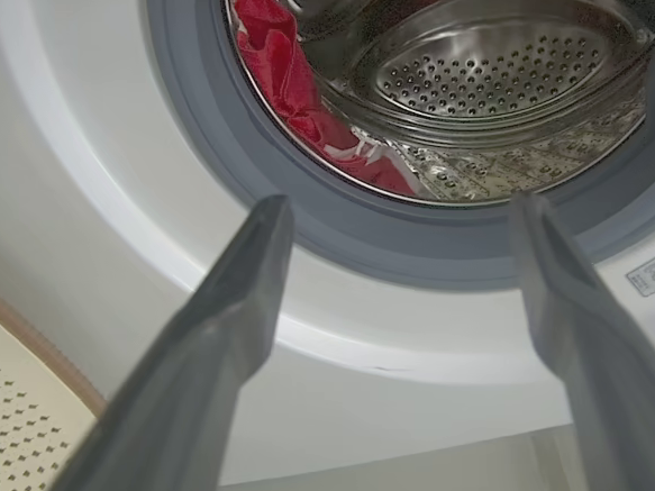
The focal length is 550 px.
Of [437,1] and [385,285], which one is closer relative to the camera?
[385,285]

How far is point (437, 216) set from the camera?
42.5cm

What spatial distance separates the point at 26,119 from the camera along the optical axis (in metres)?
0.366

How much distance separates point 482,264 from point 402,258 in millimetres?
56

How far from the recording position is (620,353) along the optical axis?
6.8 centimetres

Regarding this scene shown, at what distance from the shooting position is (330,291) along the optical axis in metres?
0.426

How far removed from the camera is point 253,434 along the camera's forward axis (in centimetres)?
53.8

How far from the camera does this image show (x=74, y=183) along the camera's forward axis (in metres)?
0.390

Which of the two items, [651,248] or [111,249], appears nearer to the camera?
[651,248]

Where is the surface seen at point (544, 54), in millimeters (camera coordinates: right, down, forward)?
(275, -243, 659)

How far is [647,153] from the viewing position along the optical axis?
320 mm

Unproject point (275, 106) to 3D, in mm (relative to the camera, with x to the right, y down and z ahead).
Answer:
(-42, -112, 447)

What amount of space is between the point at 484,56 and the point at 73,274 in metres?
0.523

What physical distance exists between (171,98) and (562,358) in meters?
0.320

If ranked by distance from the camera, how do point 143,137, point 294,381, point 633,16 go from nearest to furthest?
point 143,137
point 294,381
point 633,16

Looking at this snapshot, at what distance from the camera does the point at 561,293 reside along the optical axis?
0.259 ft

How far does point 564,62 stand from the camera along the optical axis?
25.92 inches

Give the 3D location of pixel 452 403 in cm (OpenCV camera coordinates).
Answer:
(9.8, 12.4, 44.3)

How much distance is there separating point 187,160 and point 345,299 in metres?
0.152

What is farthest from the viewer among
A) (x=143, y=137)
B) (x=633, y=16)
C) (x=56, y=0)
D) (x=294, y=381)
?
(x=633, y=16)

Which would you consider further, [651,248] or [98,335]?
[98,335]

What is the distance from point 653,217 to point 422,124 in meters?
0.461

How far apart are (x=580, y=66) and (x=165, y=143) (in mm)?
537
